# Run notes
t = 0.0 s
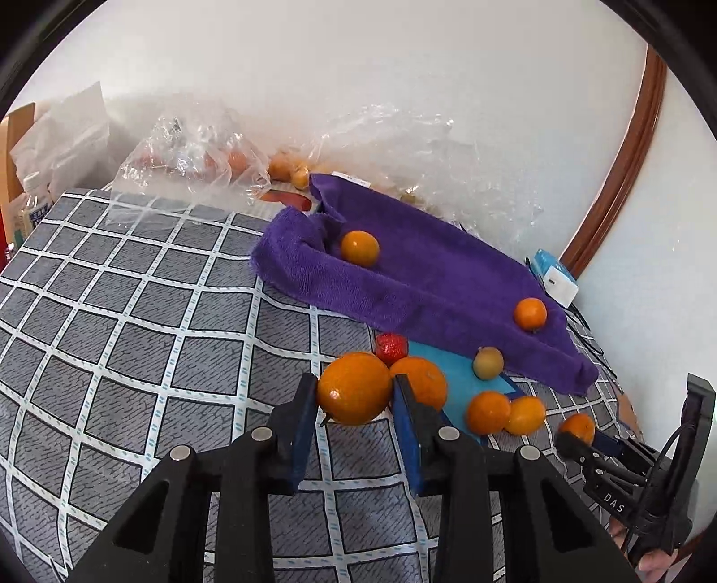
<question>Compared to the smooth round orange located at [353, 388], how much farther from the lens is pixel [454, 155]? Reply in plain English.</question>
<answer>Around 0.298 meters, I think.</answer>
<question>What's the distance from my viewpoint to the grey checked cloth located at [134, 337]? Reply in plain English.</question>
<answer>The depth is 0.121 meters.</answer>
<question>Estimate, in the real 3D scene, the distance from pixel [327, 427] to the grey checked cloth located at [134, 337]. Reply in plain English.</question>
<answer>About 0.122 meters, straight-line.</answer>
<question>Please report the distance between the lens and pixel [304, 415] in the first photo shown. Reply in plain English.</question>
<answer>0.088 meters or so.</answer>
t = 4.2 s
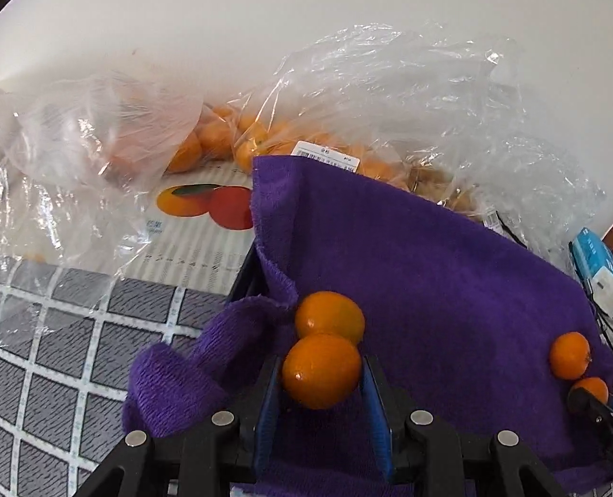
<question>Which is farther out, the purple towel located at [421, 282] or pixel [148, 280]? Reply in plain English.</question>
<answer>The purple towel located at [421, 282] is further away.</answer>
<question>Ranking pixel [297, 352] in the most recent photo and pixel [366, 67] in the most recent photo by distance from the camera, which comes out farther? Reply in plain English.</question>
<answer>Pixel [366, 67] in the most recent photo is further.</answer>
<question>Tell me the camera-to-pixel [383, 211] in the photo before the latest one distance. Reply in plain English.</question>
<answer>Close to 0.340 meters.</answer>
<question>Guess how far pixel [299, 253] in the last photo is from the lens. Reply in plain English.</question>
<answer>Maybe 0.185 meters.</answer>
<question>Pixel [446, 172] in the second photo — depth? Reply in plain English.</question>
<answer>Estimated at 0.264 meters.</answer>
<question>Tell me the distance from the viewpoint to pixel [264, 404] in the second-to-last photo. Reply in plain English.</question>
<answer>Around 0.129 meters.</answer>
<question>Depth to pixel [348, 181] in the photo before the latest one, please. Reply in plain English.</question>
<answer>Somewhere near 0.330 meters.</answer>
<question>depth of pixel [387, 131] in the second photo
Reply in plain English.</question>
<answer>0.268 meters or so.</answer>
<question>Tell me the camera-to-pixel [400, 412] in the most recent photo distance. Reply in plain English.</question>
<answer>Pixel [400, 412] in the most recent photo sits about 0.074 meters away.</answer>
